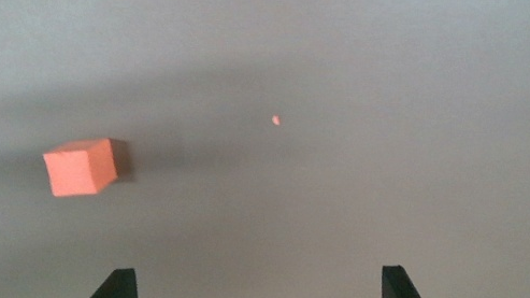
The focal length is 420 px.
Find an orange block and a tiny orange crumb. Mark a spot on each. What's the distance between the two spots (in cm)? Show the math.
Orange block: pixel (80, 167), depth ≈ 52.8 cm
Tiny orange crumb: pixel (276, 119), depth ≈ 56.5 cm
Offset in the image plane ≈ 25.7 cm
Depth offset = 56.5 - 52.8 = 3.7 cm
Distance = √(offset in the image plane² + depth offset²) = √(25.7² + 3.7²) = 26.0 cm
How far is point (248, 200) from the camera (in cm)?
59.9
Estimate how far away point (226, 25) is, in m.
0.54
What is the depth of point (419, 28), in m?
0.52
